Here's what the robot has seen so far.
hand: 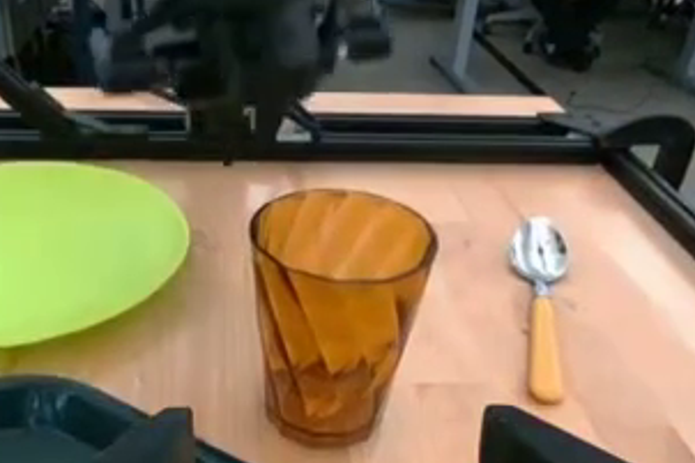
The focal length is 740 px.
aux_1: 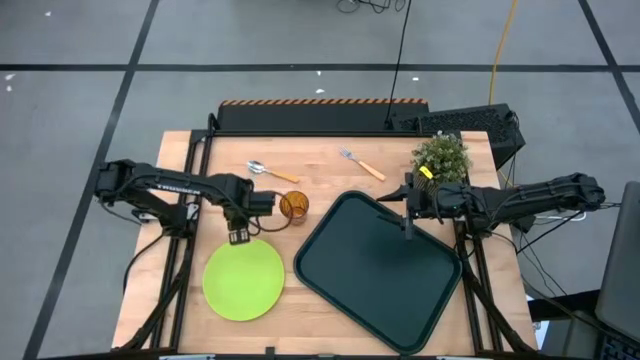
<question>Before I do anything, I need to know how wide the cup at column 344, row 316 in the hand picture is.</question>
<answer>Maybe 7.1 centimeters.</answer>
